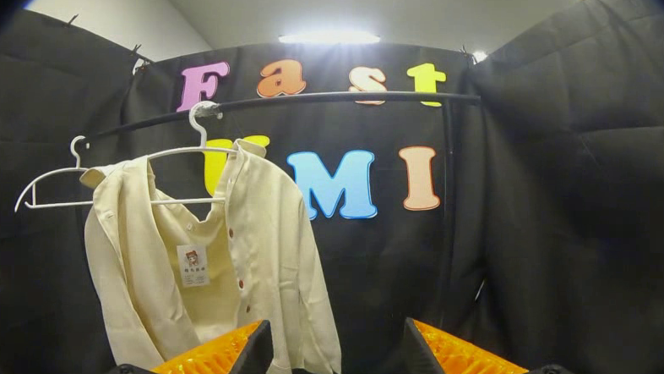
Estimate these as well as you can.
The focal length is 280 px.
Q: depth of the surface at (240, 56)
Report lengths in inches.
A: 44.9
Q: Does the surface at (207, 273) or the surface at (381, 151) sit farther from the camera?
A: surface at (381, 151)
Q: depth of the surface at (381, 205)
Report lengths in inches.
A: 42.9
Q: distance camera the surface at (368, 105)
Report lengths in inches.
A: 45.2
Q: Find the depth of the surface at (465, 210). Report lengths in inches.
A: 43.4
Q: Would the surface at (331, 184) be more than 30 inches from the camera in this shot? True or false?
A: True
